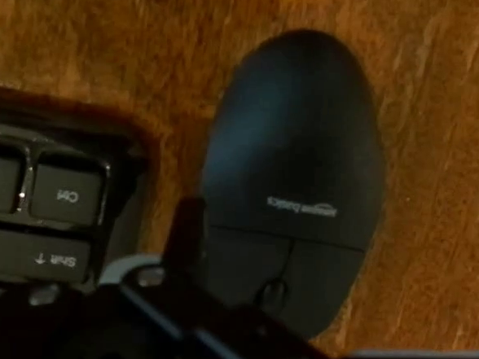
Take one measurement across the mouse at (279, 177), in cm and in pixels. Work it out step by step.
Actual span ≈ 5.9 cm
Endpoints: (205, 162), (383, 198)
Apparent span = √((383 − 205)² + (198 − 162)²) = 182 px
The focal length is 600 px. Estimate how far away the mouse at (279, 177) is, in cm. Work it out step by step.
Distance from the camera = focal length × actual span ÷ apparent span = 600 × 5.9 ÷ 182 = 19.5 cm
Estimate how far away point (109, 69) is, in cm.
18.8
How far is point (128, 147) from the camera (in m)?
0.186
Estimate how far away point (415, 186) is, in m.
0.217
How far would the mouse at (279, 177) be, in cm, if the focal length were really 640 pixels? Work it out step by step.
Distance from the camera = focal length × actual span ÷ apparent span = 640 × 5.9 ÷ 182 = 20.7 cm
